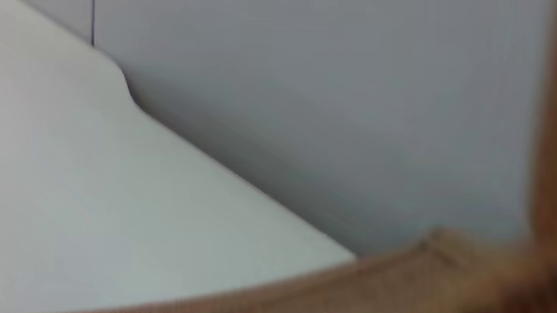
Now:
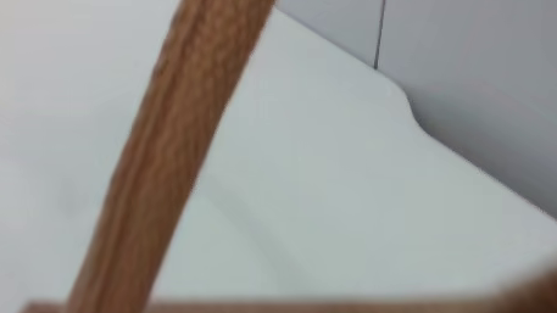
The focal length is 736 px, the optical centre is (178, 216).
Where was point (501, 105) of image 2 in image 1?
[213, 78]
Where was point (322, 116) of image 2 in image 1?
[32, 90]
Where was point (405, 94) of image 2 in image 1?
[122, 73]
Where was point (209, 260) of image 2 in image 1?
out of view
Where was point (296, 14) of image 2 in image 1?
out of view
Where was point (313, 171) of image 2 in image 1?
[20, 151]
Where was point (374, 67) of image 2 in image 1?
[90, 43]
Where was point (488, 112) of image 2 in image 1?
[202, 87]
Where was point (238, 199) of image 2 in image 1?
out of view
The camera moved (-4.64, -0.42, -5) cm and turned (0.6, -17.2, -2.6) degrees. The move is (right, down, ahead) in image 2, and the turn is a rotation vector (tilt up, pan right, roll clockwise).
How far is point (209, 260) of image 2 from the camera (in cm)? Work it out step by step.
In image 1: out of view, so can't triangulate
Depth ≈ 41.9 cm
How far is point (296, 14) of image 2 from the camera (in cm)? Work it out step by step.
In image 1: out of view, so can't triangulate
Depth ≈ 59.7 cm
